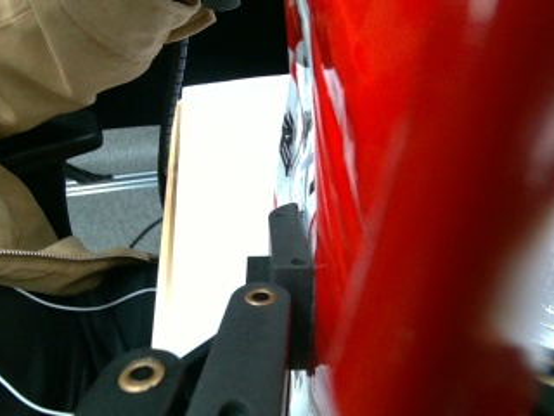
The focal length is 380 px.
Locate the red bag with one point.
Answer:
(423, 174)

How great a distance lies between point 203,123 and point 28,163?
0.195m

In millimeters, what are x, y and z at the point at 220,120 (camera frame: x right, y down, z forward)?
(-68, -105, 452)

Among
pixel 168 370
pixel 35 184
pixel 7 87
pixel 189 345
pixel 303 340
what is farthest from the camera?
pixel 35 184

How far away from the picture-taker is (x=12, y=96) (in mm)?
301

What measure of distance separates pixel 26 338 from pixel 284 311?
306mm

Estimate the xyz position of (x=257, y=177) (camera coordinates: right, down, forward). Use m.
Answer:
(-0.020, -0.030, 0.373)

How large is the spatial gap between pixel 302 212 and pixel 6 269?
30.8 cm

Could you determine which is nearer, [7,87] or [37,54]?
[37,54]

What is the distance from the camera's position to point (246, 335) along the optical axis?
63 mm

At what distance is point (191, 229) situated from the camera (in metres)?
0.331

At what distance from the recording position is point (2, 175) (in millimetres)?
372

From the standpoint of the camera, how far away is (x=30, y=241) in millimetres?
371

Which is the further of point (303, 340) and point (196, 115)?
point (196, 115)

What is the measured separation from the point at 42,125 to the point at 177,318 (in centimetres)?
29.8

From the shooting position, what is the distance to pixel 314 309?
8.6cm

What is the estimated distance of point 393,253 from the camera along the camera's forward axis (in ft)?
0.205

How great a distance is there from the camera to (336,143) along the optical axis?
0.078 m
